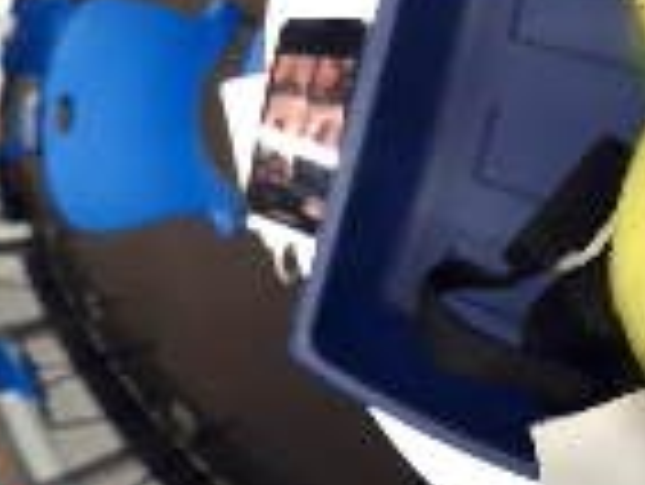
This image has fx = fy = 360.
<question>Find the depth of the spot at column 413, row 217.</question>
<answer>~253 mm</answer>
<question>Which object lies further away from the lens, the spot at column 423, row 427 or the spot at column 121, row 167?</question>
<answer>the spot at column 121, row 167</answer>
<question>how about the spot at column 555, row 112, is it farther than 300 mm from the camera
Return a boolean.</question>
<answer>false</answer>
